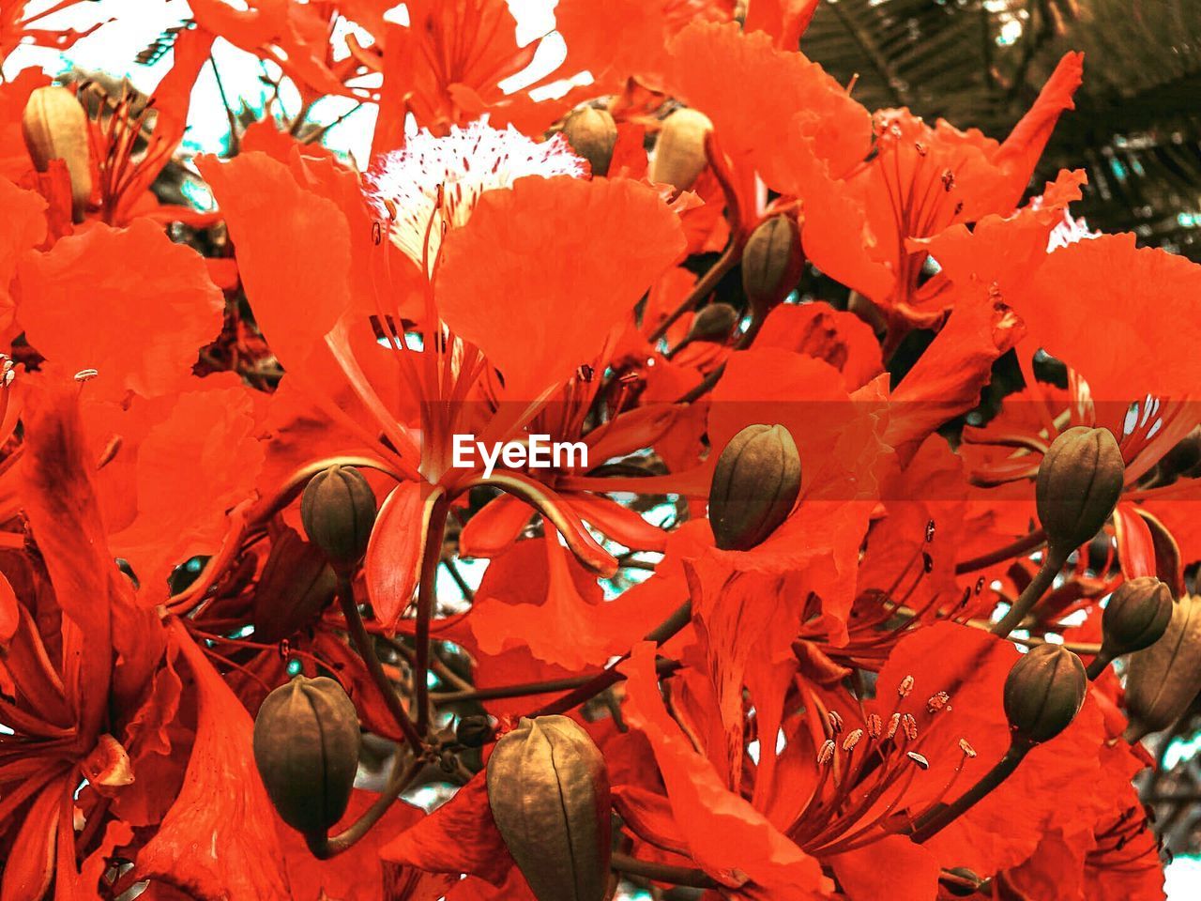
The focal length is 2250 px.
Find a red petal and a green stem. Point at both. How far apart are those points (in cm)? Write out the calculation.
Red petal: pixel (552, 273), depth ≈ 34.5 cm
Green stem: pixel (373, 661), depth ≈ 34.5 cm
Offset across the image ≈ 6.5 cm
Depth offset = 34.5 - 34.5 = 0.0 cm
Total distance = sqrt(offset across the image^2 + depth offset^2) = sqrt(6.5^2 + 0.0^2) = 6.5 cm
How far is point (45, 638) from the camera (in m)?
0.349
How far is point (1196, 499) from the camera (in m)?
0.433
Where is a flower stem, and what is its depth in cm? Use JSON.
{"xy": [428, 605], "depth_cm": 34.9}
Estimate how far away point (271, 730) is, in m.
0.323
